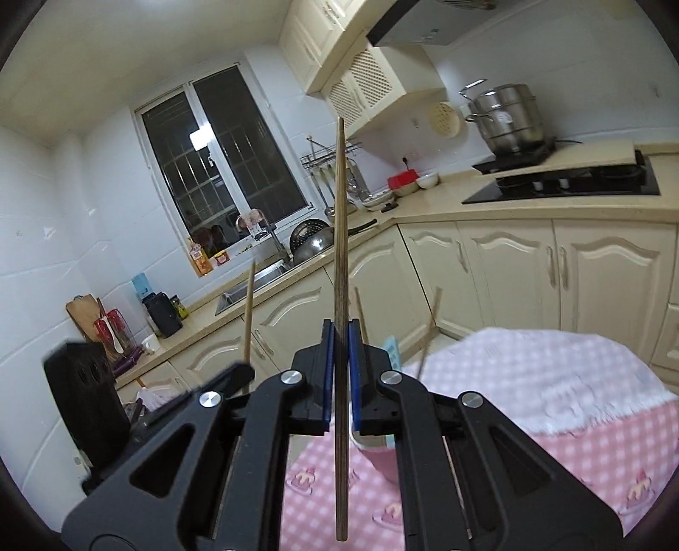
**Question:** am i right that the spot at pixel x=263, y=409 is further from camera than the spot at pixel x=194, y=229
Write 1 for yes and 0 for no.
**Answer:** 0

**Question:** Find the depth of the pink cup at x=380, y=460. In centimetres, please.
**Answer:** 21.4

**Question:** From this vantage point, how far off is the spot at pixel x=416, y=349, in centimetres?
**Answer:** 144.9

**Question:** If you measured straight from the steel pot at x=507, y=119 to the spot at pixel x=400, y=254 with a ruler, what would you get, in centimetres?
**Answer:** 84.6

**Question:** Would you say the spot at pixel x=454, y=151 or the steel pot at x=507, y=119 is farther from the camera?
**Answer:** spot at pixel x=454, y=151

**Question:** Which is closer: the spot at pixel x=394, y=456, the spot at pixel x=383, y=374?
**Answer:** spot at pixel x=383, y=374

